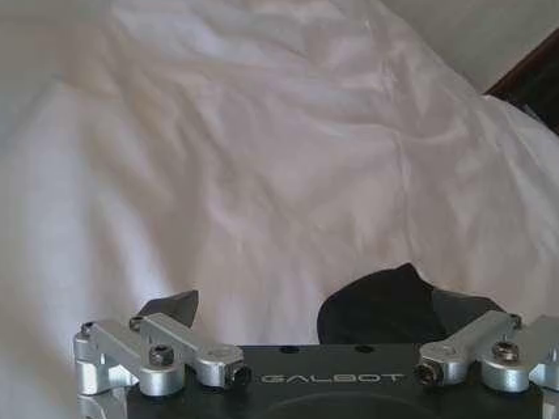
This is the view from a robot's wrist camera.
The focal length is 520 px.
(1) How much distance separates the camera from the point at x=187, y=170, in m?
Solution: 0.323
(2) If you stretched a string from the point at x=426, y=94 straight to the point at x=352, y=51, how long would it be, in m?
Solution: 0.223
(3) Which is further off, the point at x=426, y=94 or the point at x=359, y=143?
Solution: point at x=426, y=94
